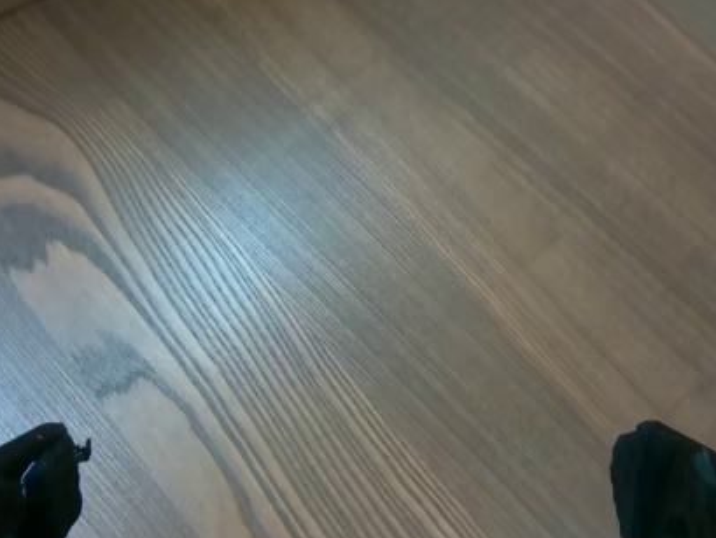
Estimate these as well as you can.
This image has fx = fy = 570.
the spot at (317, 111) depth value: 50.7 cm
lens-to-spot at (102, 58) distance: 49.6 cm
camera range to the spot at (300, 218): 47.2 cm
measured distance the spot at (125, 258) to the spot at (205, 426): 14.5 cm
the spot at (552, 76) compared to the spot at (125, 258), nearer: The spot at (125, 258)
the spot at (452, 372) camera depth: 44.7 cm
